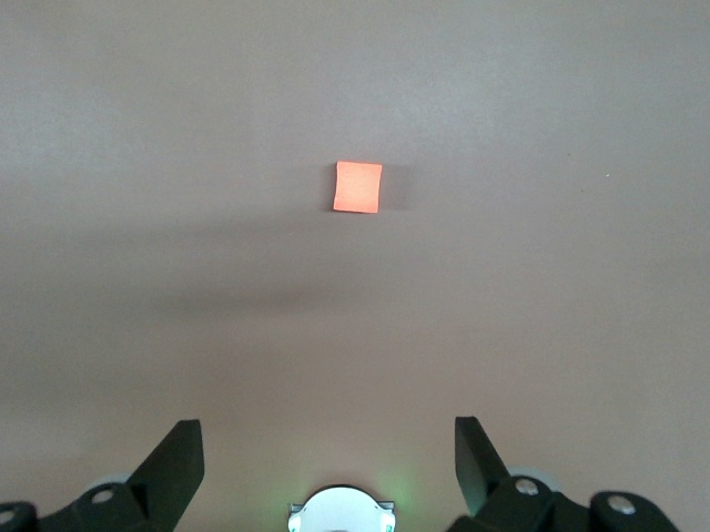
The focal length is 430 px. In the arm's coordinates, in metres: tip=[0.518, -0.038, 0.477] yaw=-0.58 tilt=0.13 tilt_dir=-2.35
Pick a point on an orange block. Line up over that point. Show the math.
Orange block: at (358, 177)
Spot straight below the gripper: (355, 227)
Gap right in the picture ~ 0.006 m
Gap up in the picture ~ 0.075 m
Picture right, in the arm's axes = (cos(yaw), sin(yaw)) = (cos(-0.58), sin(-0.58)) = (0.836, -0.548)
Picture up, in the arm's axes = (-sin(yaw), cos(yaw)) = (0.548, 0.836)
Move = gap right * picture right + gap up * picture up = 0.006 * (0.836, -0.548) + 0.075 * (0.548, 0.836) = (0.046, 0.059) m
Goal = tip + move = (0.518, -0.038) + (0.046, 0.059) = (0.564, 0.021) m
Distance to move = sqrt(0.046**2 + 0.059**2) = 0.075 m
Lined up to begin with (within 0.02 m)? 0.075 >= 0.02, so no
